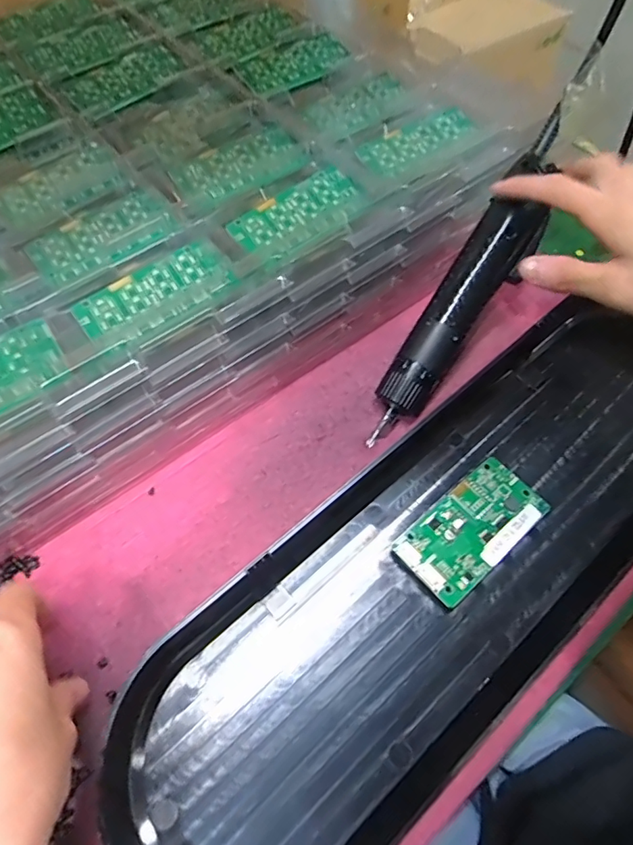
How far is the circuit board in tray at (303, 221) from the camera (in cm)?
35.9
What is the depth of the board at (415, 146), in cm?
39.9
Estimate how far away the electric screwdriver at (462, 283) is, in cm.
36.4
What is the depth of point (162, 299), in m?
0.324
